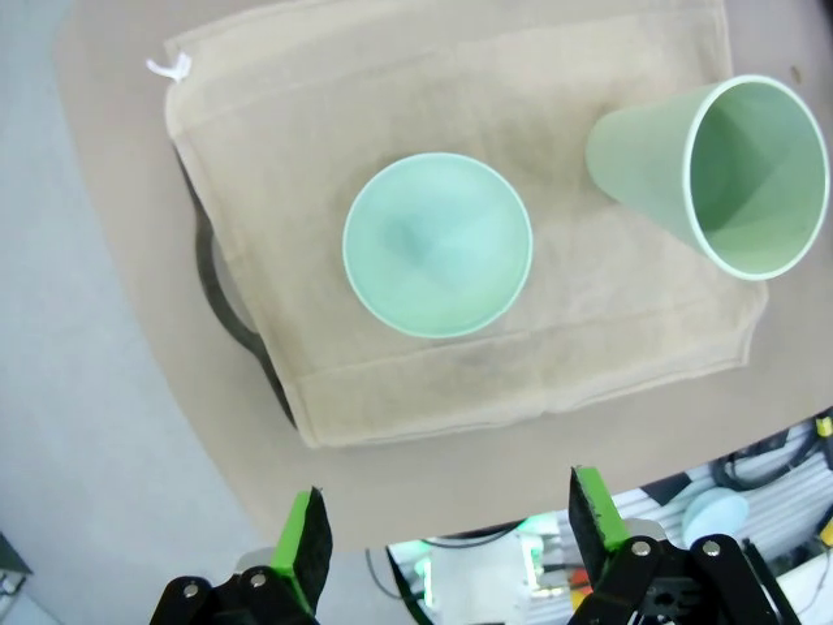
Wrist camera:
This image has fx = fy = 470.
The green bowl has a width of 0.12 m.
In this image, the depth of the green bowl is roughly 0.31 m.
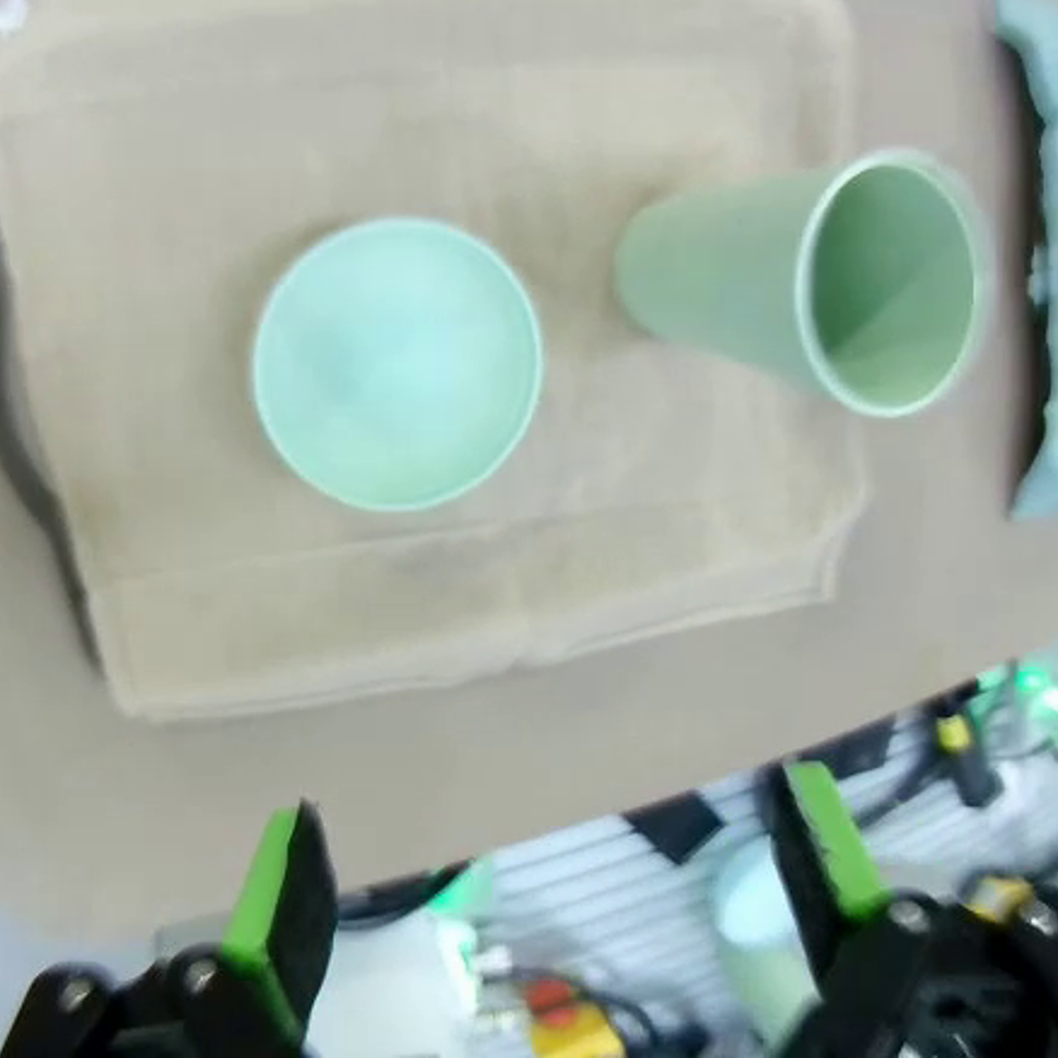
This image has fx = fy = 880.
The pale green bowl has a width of 0.12 m.
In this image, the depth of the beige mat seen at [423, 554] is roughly 0.43 m.
